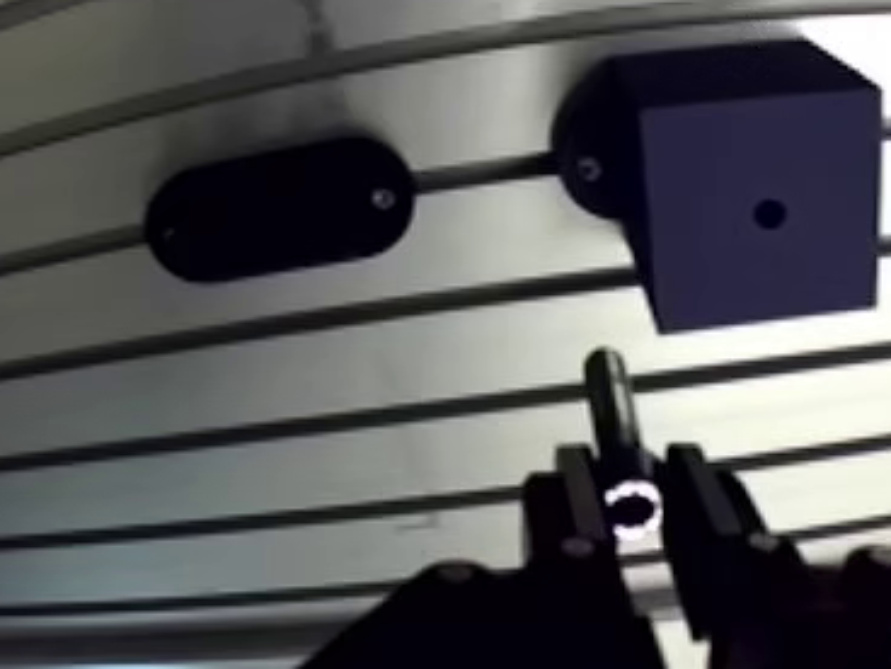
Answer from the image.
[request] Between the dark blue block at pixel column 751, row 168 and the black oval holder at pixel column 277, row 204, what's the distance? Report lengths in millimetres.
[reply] About 166 mm apart.
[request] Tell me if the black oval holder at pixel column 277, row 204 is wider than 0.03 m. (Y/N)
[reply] Y
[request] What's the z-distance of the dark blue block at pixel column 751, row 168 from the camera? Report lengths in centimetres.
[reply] Depth: 25.7 cm.
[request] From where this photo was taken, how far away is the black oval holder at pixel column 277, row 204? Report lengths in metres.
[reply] Somewhere near 0.326 m.
